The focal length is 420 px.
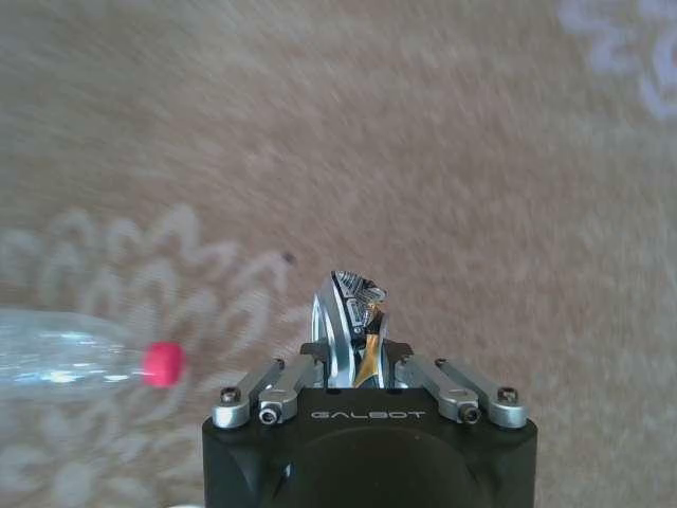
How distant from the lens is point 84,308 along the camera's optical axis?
1.147ft

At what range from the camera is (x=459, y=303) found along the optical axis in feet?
1.123

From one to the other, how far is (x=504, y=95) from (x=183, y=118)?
319 mm

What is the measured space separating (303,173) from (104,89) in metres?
0.229

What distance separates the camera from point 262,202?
0.376 m

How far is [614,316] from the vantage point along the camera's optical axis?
33.6cm

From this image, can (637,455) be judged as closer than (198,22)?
Yes

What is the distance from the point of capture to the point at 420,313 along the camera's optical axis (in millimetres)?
341

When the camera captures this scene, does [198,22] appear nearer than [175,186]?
No

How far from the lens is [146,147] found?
0.396 m

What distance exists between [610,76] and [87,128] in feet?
1.734

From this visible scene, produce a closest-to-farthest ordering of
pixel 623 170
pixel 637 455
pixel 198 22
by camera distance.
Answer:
pixel 637 455 → pixel 623 170 → pixel 198 22

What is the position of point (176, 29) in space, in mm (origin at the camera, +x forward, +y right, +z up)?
(444, -170, 246)

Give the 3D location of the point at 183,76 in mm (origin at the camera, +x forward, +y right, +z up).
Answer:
(423, -154, 185)

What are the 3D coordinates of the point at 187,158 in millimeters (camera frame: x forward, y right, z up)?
(392, -138, 94)

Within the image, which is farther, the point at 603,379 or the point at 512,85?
the point at 512,85

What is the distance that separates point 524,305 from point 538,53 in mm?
272

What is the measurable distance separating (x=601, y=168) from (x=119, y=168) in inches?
17.80

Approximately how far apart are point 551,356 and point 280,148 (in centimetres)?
29.6

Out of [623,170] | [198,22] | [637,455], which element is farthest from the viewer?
[198,22]

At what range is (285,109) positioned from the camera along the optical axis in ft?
1.342

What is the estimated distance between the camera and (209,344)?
33.7 cm

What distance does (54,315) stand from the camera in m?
0.304
